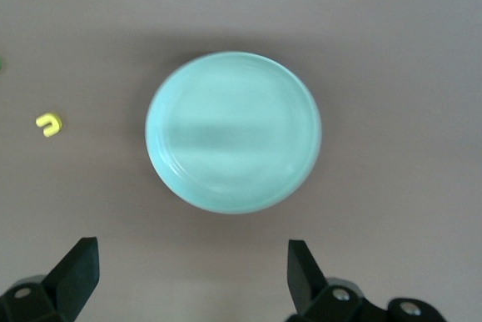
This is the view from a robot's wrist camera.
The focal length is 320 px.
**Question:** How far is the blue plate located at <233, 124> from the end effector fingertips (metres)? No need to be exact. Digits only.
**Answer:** 0.23

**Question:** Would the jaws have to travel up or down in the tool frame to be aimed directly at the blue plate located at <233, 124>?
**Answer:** up

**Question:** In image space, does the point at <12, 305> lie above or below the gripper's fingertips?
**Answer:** below

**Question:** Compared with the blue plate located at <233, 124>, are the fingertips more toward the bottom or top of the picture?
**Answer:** bottom

